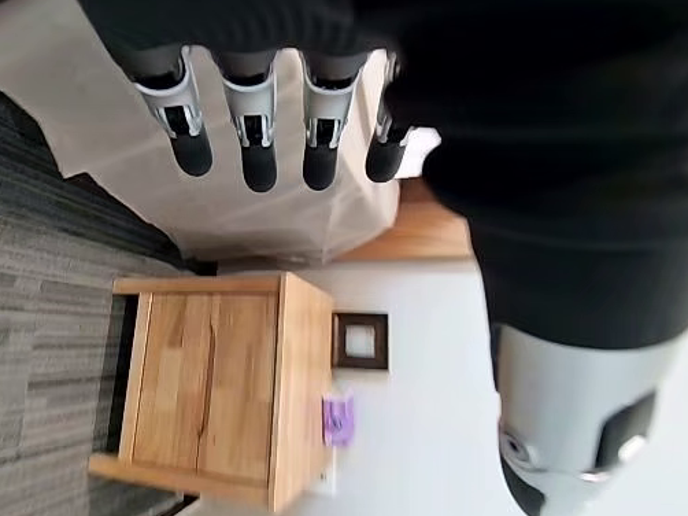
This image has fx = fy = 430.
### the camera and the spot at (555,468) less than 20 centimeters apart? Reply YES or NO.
YES

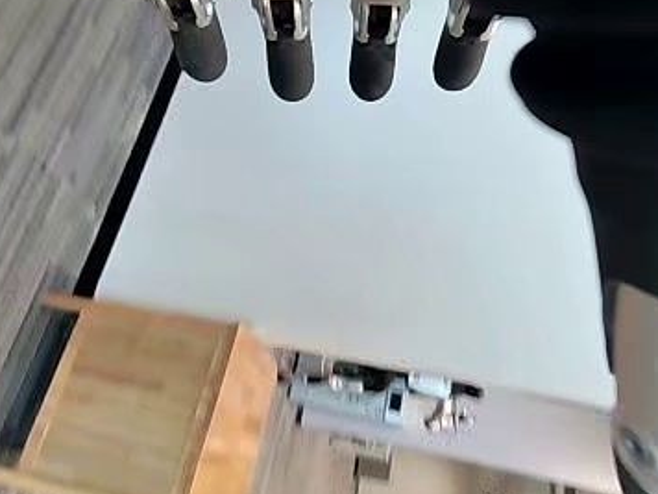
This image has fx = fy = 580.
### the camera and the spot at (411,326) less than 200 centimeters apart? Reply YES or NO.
YES

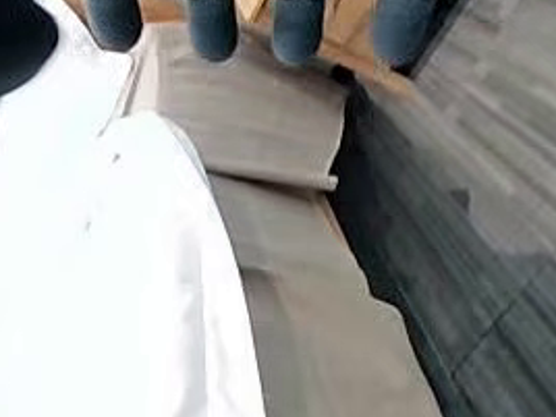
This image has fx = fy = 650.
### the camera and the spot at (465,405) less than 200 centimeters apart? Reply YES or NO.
YES

